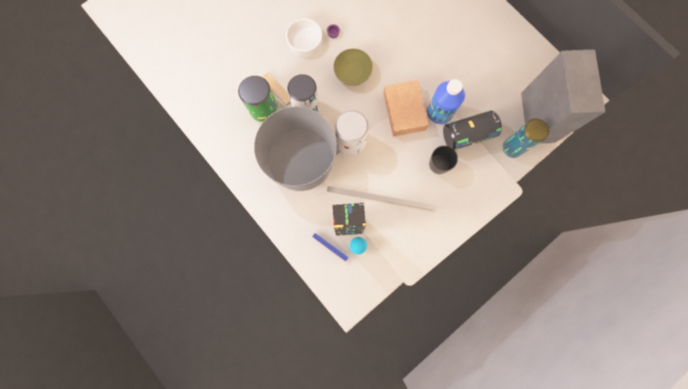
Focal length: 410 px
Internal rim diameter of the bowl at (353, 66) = 10 cm
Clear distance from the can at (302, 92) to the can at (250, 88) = 4 cm
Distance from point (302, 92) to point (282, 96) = 14 cm
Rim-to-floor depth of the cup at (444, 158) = 5 cm
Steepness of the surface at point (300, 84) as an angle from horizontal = 0°
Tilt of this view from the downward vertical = 11°
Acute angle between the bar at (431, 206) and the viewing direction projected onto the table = 78°
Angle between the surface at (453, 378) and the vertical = 0°
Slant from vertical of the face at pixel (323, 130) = 7°
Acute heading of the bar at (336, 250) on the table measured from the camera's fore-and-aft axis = 52°
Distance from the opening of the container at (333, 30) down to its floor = 1 cm
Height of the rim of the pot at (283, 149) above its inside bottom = 11 cm
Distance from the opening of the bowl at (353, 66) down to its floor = 3 cm
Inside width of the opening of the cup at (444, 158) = 6 cm
